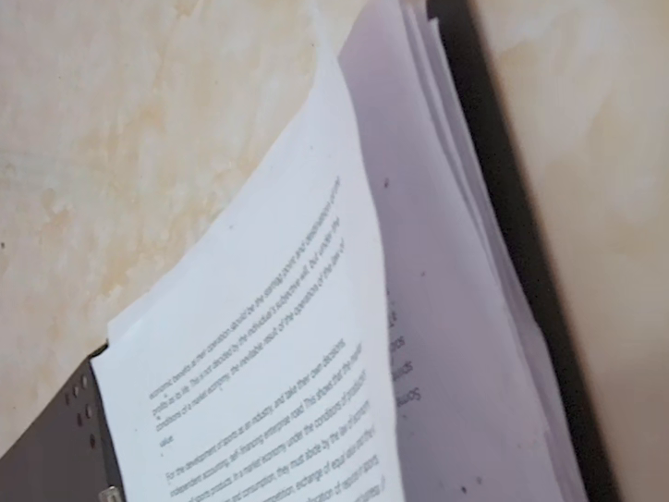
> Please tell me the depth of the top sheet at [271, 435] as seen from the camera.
19.8 centimetres
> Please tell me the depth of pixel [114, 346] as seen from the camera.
30.0 centimetres
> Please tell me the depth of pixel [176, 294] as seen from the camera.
25.8 centimetres
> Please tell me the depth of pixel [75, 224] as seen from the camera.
37.2 centimetres
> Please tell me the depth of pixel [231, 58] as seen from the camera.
24.8 centimetres
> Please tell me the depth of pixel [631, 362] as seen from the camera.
11.4 centimetres
